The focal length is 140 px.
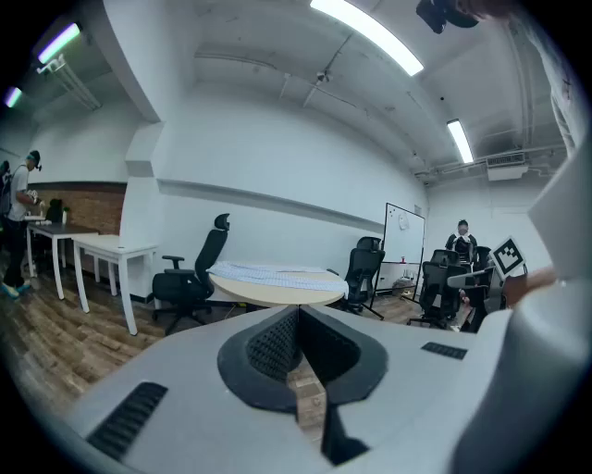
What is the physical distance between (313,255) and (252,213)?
3.370 feet

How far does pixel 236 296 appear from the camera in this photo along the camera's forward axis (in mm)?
569

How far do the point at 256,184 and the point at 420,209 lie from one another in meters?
4.072

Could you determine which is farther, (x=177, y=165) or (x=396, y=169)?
(x=396, y=169)

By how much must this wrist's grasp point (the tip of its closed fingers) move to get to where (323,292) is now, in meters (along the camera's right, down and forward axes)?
(0.139, 0.258, 0.630)

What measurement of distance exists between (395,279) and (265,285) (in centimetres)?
332.3

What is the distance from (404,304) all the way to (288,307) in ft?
10.731

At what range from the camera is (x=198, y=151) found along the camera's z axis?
1296mm

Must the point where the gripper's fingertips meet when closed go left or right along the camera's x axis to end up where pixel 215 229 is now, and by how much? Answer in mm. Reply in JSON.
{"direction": "left", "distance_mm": 969}

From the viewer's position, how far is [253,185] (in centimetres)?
155.8

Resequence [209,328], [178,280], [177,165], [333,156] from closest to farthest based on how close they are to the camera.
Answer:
[209,328]
[178,280]
[177,165]
[333,156]

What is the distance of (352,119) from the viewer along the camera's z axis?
6.250ft

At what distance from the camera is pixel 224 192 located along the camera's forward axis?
1564 millimetres

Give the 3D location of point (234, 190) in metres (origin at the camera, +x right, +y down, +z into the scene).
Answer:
(-0.736, -0.545, 1.532)

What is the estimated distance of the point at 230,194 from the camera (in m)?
1.594

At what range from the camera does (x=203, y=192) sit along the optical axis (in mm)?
1468

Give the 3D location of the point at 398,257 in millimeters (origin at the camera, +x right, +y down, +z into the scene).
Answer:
(1645, 351, 1967)

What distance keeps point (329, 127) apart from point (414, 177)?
2.839m

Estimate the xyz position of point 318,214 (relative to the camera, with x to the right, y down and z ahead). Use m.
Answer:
(0.324, -0.324, 2.037)

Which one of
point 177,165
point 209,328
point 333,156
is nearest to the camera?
point 209,328

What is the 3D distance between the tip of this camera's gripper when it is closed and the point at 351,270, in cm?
164.7

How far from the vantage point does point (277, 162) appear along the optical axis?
1.654 metres

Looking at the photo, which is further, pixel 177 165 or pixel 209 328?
pixel 177 165

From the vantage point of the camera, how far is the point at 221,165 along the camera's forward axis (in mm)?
1411

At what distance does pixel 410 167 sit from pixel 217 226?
432.6 centimetres

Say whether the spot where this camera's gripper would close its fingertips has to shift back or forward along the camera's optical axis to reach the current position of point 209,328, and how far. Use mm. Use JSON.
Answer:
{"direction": "back", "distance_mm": 44}

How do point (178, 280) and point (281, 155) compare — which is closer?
point (178, 280)
